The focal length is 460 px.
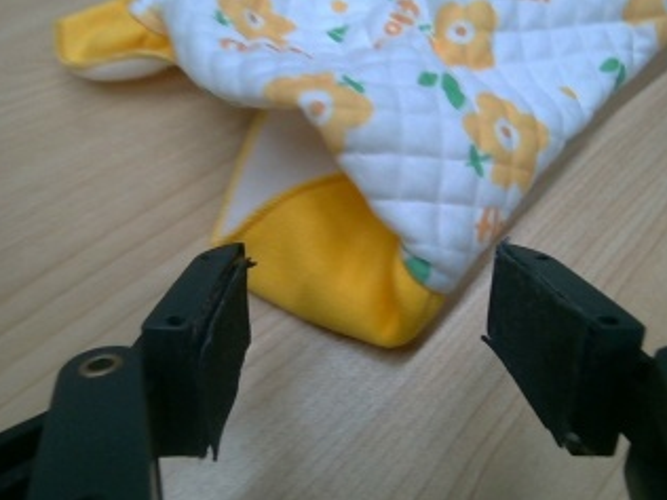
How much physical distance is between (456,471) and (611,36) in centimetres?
15.0

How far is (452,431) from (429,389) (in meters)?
0.012

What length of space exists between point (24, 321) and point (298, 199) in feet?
0.296

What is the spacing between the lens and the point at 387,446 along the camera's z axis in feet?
0.378

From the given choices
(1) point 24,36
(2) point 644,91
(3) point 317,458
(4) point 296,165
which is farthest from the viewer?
(1) point 24,36

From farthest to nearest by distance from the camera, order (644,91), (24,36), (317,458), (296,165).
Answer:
1. (24,36)
2. (644,91)
3. (296,165)
4. (317,458)

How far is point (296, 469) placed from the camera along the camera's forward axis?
0.113m

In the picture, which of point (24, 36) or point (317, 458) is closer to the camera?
point (317, 458)

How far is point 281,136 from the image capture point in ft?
0.469

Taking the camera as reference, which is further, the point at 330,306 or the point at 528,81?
the point at 528,81

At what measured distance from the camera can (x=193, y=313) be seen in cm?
6.9

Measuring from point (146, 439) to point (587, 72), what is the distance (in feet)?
0.544

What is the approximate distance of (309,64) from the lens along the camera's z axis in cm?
11.0

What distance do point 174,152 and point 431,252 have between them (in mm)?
102

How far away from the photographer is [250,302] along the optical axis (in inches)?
5.22

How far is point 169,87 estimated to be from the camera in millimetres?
182

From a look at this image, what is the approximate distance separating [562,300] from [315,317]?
6.8cm

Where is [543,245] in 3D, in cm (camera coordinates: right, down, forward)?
(6.5, -0.1, 14.2)

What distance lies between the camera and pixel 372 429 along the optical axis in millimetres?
117

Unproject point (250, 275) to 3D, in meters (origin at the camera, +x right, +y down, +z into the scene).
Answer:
(-0.024, 0.007, 0.130)

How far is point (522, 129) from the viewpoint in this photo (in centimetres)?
12.9

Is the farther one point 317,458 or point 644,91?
point 644,91

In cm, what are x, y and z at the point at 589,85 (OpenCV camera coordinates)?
(8.3, -5.4, 15.0)
